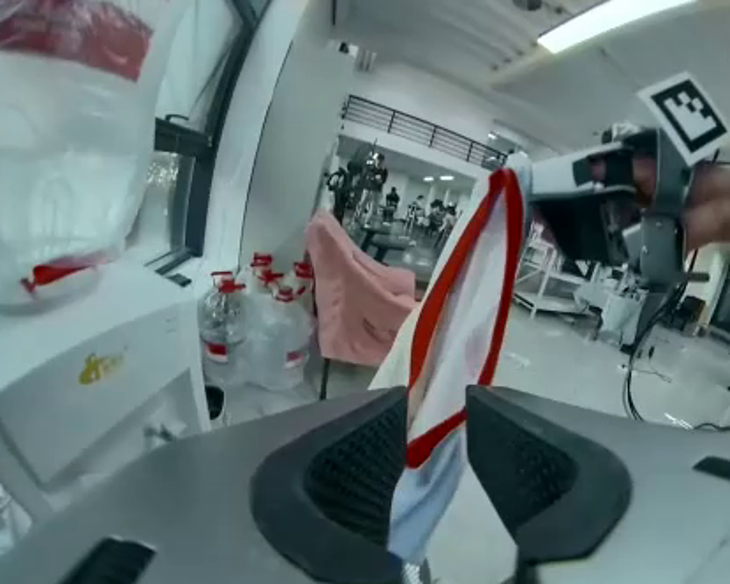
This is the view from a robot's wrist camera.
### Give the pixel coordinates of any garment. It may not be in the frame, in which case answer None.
x=466, y=290

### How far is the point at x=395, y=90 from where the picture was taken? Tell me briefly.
18.3 ft from the camera.

